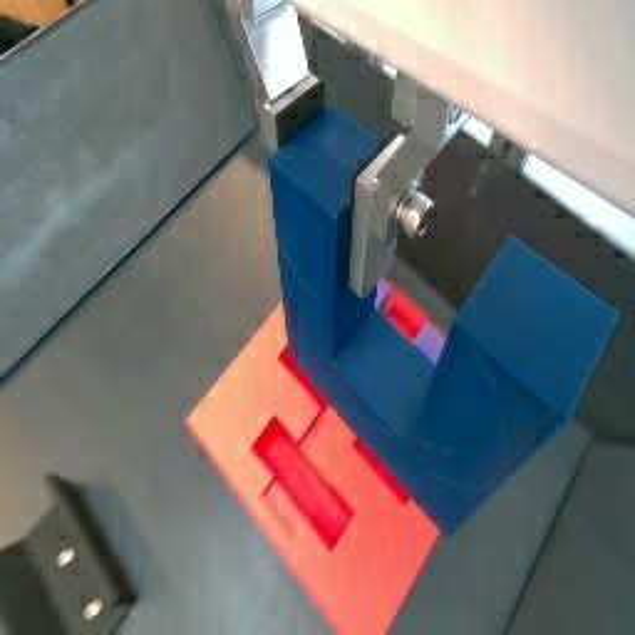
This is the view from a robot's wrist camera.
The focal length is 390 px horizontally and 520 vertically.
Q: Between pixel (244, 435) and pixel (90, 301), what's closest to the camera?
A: pixel (244, 435)
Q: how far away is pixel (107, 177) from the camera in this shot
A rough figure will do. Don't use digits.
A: five hundred millimetres
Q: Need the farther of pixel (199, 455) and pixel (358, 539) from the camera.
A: pixel (199, 455)
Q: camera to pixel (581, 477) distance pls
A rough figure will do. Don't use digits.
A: three hundred ninety-five millimetres
